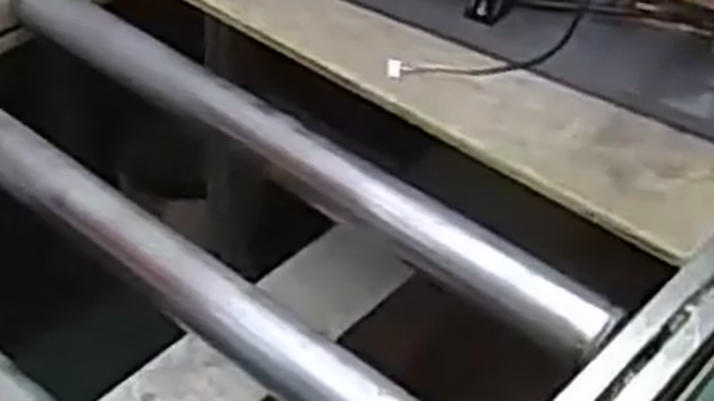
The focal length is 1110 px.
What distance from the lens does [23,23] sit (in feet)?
3.125

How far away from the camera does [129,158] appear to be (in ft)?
5.354

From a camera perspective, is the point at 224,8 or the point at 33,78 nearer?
the point at 224,8

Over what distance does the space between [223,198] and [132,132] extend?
25.8 centimetres

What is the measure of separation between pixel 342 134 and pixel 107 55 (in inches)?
15.48

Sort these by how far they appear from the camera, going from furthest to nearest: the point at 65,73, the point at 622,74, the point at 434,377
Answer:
the point at 65,73 > the point at 434,377 > the point at 622,74

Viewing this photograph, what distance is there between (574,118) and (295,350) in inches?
11.95

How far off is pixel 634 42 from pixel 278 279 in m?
0.364

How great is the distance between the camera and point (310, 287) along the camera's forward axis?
986 millimetres

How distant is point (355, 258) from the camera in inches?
39.03

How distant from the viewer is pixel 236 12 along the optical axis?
91.8 centimetres

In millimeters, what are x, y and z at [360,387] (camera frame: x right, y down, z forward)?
(2, 110, 652)

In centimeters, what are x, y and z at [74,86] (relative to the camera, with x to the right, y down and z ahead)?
(-40.9, -16.6, 158.0)

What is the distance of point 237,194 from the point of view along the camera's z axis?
1.445 m

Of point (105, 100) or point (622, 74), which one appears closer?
point (622, 74)

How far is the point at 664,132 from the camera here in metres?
0.851

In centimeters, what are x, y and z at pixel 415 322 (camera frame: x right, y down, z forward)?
(7.0, 15.0, 136.7)

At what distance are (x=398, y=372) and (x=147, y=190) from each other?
51.7cm

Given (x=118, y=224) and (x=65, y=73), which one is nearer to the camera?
(x=118, y=224)

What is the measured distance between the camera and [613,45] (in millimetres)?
914

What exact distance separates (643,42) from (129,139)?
2.959 feet

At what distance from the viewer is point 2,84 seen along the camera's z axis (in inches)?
61.67

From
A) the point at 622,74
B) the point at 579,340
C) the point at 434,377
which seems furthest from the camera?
the point at 434,377
